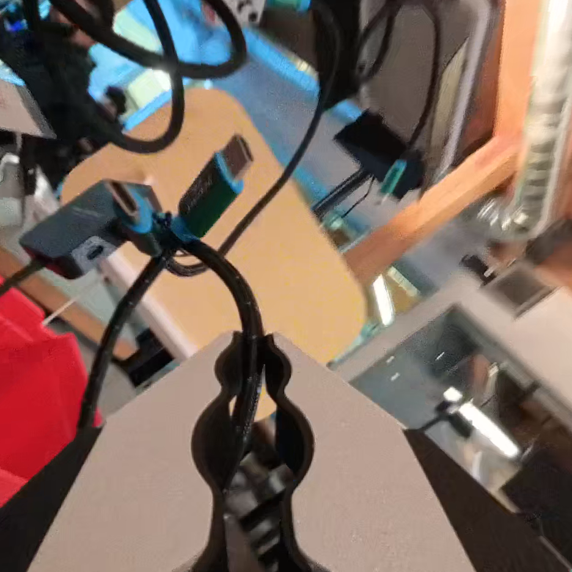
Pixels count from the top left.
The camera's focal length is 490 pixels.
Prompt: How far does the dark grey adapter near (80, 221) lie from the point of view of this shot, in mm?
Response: approx. 144 mm

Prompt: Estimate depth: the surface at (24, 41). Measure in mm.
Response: approx. 1634 mm

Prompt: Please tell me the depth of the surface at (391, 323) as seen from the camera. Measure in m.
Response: approx. 4.433 m

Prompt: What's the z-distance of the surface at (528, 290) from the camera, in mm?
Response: approx. 4170 mm

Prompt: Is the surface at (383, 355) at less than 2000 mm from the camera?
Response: no

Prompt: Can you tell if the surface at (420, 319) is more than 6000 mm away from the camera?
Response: no

